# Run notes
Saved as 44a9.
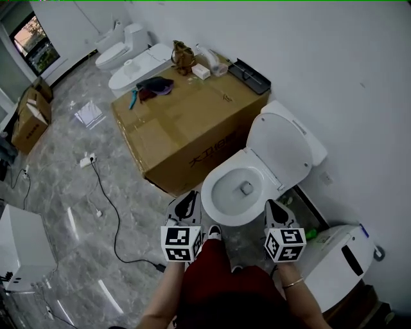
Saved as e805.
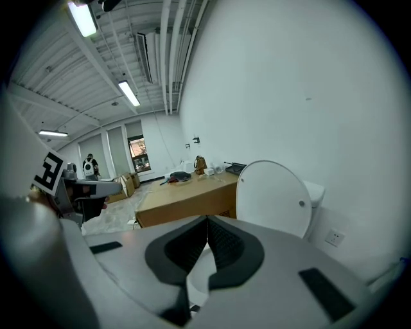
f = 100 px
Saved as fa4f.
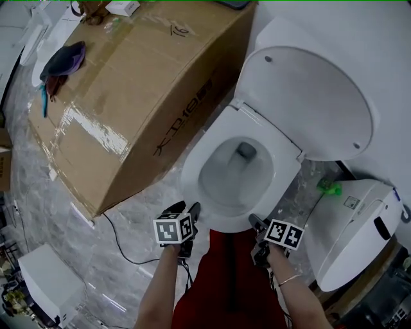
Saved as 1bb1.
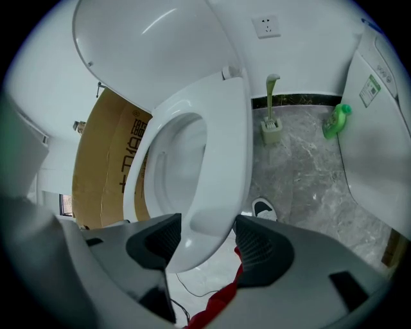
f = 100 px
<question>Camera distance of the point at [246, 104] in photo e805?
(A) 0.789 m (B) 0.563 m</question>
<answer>(B)</answer>
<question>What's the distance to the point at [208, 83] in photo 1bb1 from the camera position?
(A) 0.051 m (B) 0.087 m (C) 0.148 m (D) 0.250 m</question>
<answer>(C)</answer>
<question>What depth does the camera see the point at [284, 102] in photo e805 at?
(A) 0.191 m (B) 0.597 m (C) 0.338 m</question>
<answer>(C)</answer>
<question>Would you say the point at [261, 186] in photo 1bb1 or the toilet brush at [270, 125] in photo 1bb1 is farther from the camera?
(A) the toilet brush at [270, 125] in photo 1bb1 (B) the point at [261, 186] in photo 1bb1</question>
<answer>(B)</answer>
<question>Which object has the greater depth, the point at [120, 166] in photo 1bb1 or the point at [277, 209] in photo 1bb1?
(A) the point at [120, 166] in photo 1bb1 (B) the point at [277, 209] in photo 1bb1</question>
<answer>(B)</answer>
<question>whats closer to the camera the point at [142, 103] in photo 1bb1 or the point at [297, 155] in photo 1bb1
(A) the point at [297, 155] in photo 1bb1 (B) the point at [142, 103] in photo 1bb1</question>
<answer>(B)</answer>
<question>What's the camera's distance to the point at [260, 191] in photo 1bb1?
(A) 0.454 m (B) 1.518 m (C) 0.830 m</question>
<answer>(A)</answer>
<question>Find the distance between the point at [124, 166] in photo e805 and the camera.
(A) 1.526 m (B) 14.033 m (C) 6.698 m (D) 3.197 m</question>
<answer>(D)</answer>
